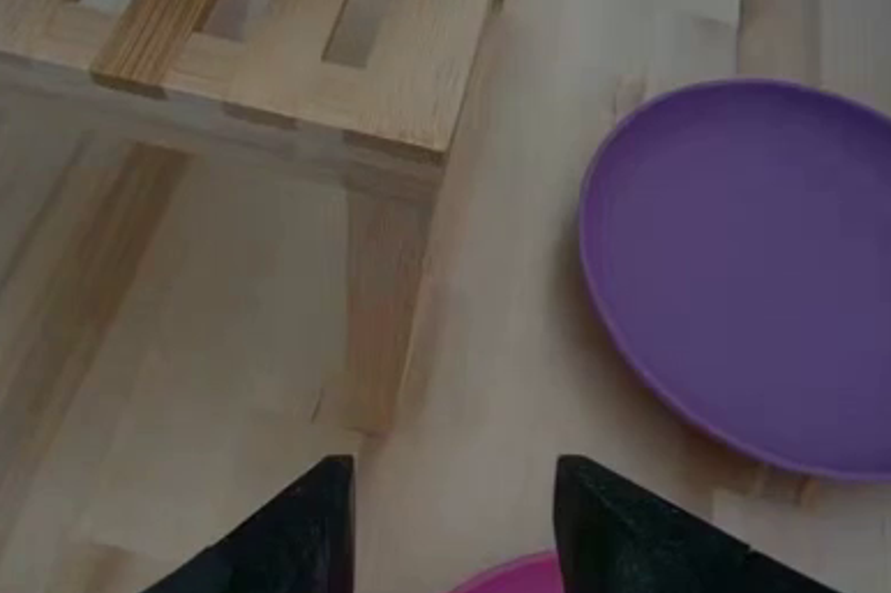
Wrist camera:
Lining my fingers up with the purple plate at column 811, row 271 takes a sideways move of 0.177m to the right.
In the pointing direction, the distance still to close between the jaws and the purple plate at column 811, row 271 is 0.239m.
